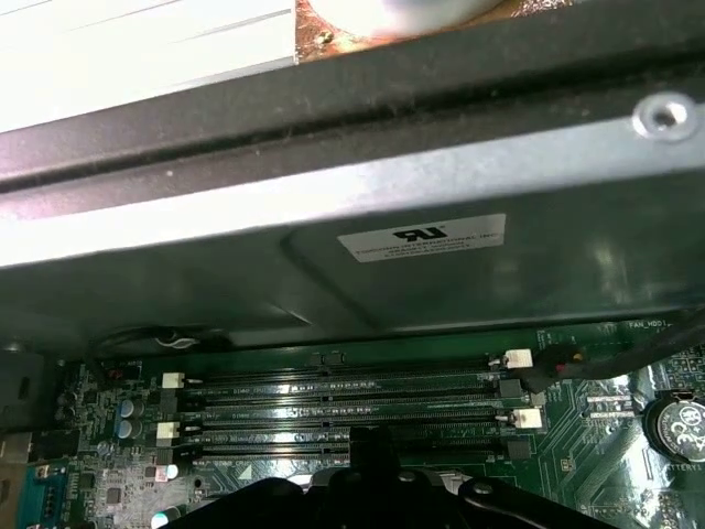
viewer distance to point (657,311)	15.8 centimetres
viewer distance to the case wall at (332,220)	4.4 centimetres
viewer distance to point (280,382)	18.8 centimetres
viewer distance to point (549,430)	16.1 centimetres
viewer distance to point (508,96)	4.1 centimetres
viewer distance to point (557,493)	15.4 centimetres
